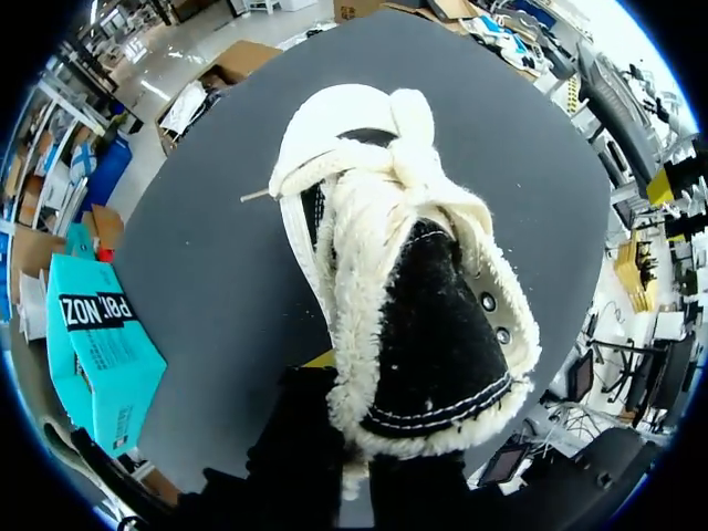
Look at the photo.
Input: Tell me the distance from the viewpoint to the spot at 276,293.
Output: Approximately 9.3 inches.
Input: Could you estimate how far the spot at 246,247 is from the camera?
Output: I'd say 9.5 inches.
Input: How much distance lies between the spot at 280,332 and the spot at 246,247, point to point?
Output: I'd say 4.0 inches.
